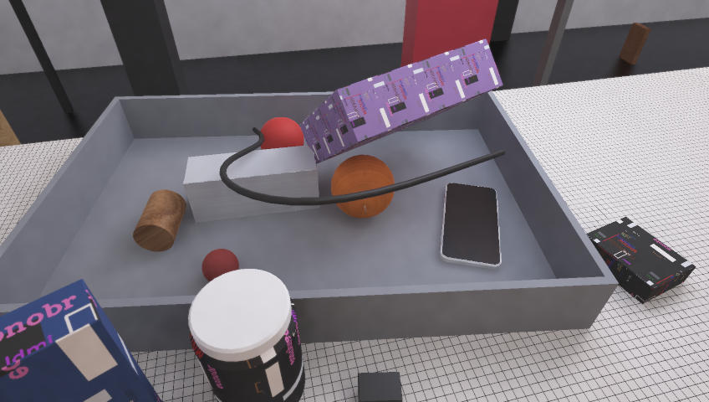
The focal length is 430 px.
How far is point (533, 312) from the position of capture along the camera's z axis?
1.381 feet

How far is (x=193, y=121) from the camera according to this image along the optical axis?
696 millimetres

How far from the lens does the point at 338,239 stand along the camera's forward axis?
21.20 inches

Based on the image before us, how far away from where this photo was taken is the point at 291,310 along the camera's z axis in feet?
1.096

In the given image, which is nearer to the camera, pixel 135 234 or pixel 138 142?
pixel 135 234

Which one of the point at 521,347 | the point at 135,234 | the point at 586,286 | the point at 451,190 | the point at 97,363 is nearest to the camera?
the point at 97,363

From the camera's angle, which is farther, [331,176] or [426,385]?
[331,176]

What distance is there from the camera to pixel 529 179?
55.1cm

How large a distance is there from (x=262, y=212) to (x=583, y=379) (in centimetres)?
40.8

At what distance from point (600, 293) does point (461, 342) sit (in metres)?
0.140

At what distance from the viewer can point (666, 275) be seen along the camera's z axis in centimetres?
46.4

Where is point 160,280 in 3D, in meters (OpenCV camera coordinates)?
(-0.222, 0.091, 0.487)

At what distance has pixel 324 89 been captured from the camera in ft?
8.738

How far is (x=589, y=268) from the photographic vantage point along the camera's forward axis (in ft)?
1.403

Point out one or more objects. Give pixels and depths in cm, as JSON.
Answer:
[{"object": "block", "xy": [253, 175], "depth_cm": 52.8}, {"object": "ball", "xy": [219, 263], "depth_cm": 46.0}, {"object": "phone", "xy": [471, 226], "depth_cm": 54.5}, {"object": "box", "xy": [399, 100], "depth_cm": 44.8}]

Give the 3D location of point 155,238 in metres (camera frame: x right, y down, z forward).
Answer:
(-0.237, 0.044, 0.506)

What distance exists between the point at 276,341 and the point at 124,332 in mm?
186

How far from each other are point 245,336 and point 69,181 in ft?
1.258
